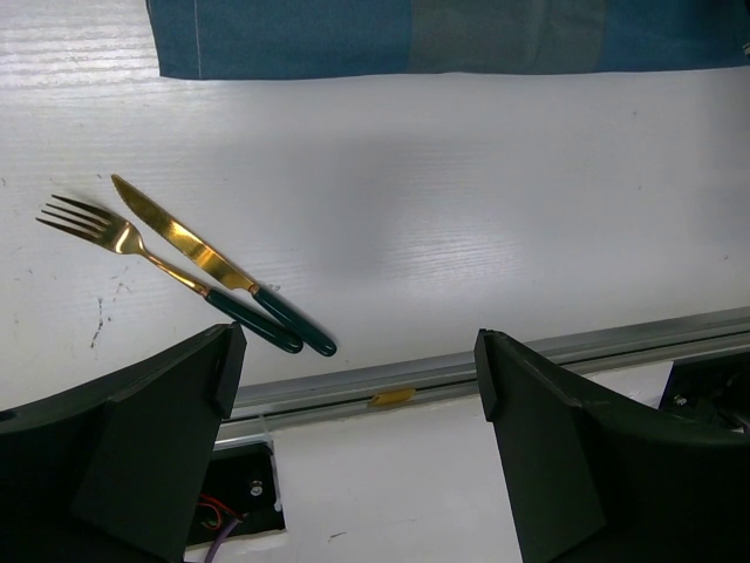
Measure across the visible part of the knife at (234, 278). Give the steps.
True size ≈ 19.0 cm
Endpoints: (115, 187), (333, 353)
Size in the image = √((333 - 115)² + (353 - 187)²) = 274 px
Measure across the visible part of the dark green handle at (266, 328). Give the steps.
True size ≈ 8.0 cm
Endpoints: (208, 293), (300, 349)
Size in the image = √((300 - 208)² + (349 - 293)²) = 108 px
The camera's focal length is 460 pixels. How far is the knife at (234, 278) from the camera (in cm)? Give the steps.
Distance from the camera = focal length · true size / size in the image = 460 · 19.0 / 274 = 31.9 cm
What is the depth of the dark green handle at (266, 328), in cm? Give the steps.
Distance from the camera = focal length · true size / size in the image = 460 · 8.0 / 108 = 34.1 cm
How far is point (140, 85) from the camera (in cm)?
26.7
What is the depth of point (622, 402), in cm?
8.7
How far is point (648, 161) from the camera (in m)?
0.374
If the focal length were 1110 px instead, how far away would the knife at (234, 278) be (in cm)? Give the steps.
Distance from the camera = focal length · true size / size in the image = 1110 · 19.0 / 274 = 77.0 cm
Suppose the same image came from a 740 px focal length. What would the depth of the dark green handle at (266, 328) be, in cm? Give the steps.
Distance from the camera = focal length · true size / size in the image = 740 · 8.0 / 108 = 54.8 cm
